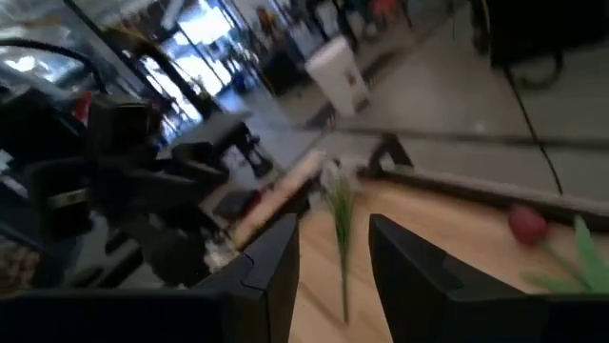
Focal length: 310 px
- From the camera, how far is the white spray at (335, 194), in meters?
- I'd say 0.598 meters.
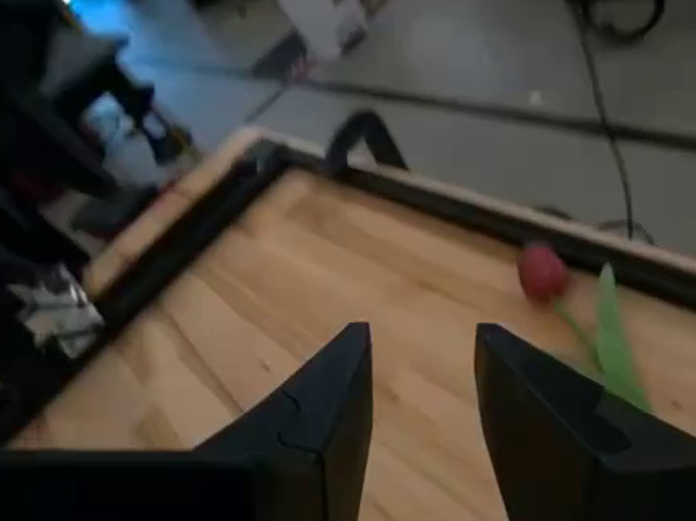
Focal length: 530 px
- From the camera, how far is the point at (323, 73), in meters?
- I'd say 2.817 meters.
